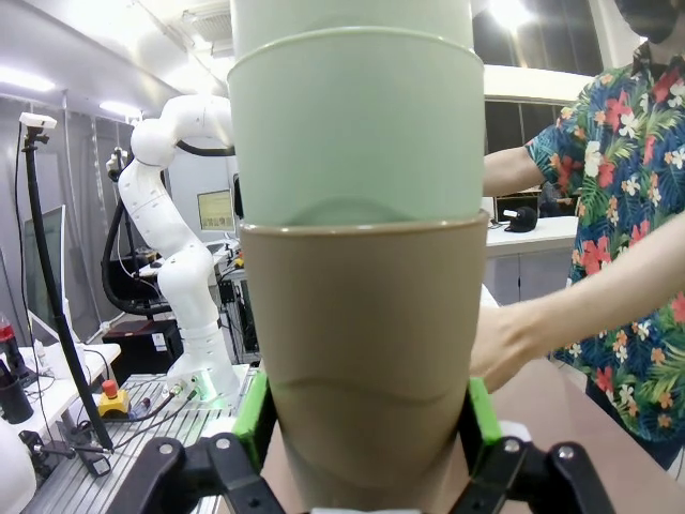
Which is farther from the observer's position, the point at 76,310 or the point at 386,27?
the point at 76,310

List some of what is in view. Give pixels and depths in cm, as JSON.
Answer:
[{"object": "mint cup", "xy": [353, 129], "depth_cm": 7.9}, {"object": "taupe-brown cup", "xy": [364, 363], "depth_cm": 9.5}]

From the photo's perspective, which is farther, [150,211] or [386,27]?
[150,211]

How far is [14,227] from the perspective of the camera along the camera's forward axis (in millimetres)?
2463

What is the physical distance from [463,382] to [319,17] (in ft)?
0.359

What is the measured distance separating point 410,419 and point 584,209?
75.9 centimetres

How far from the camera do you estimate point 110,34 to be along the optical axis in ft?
6.761

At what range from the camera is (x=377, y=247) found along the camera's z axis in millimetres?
84

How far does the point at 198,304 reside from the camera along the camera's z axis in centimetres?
88.6

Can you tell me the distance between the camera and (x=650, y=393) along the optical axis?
484mm

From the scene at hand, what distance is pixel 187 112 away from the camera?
2.719 feet

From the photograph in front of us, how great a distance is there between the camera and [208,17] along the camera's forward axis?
2323 millimetres

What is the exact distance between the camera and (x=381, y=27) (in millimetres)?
72

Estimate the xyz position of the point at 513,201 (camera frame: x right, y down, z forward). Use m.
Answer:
(2.790, -1.163, 5.767)

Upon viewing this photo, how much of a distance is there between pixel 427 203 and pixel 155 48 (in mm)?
3437

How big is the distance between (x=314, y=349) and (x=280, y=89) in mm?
64

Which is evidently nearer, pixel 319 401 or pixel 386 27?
pixel 386 27

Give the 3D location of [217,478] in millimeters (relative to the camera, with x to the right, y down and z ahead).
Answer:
(-34, 55, 91)
